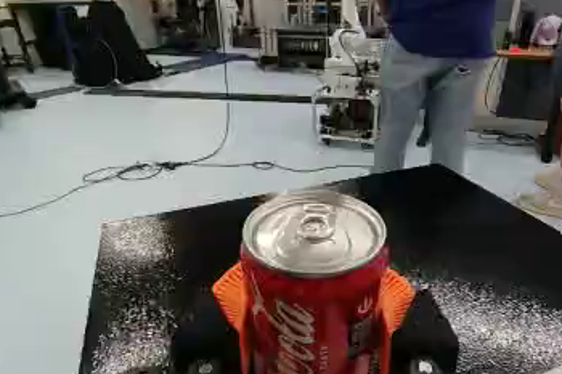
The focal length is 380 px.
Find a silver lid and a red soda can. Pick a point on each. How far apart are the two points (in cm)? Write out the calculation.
Silver lid: pixel (315, 235), depth ≈ 14.4 cm
Red soda can: pixel (318, 361), depth ≈ 15.2 cm
Difference in the image plane ≈ 5.0 cm
Depth difference = 15.2 − 14.4 = 0.8 cm
Total distance = √(difference in the image plane² + depth difference²) = √(5.0² + 0.8²) = 5.1 cm
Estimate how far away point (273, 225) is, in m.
0.149
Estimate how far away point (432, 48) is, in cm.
144.4
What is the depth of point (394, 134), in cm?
171.8
